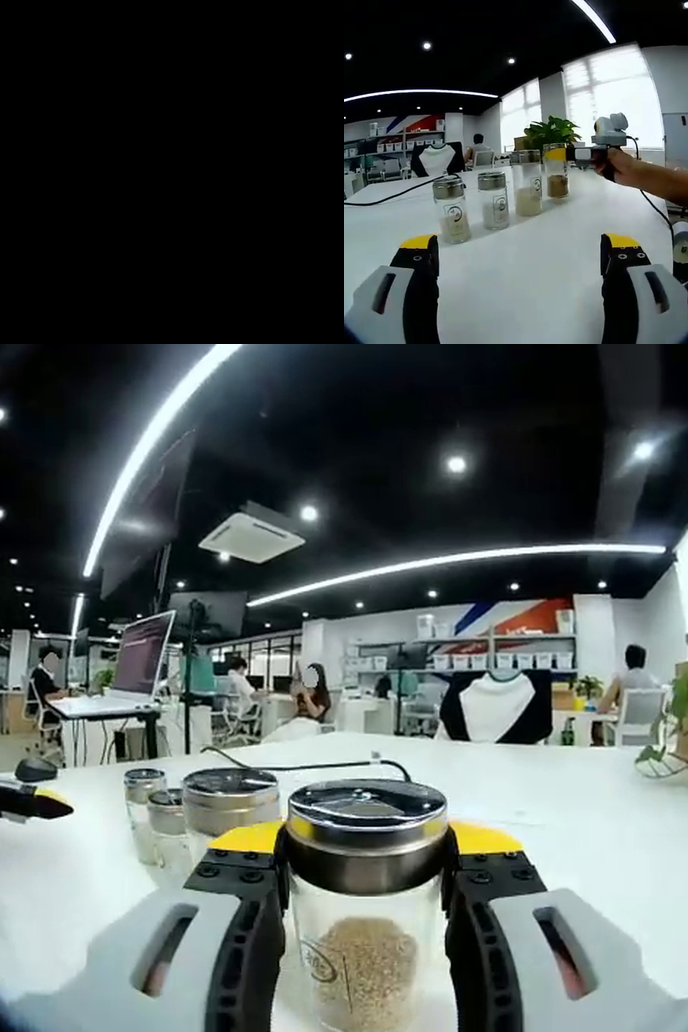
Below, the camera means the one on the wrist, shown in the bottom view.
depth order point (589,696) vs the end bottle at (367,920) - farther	point (589,696)
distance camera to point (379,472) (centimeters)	232.0
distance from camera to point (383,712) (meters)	4.106
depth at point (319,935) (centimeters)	7.5
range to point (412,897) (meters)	0.075
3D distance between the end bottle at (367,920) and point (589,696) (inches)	115.3
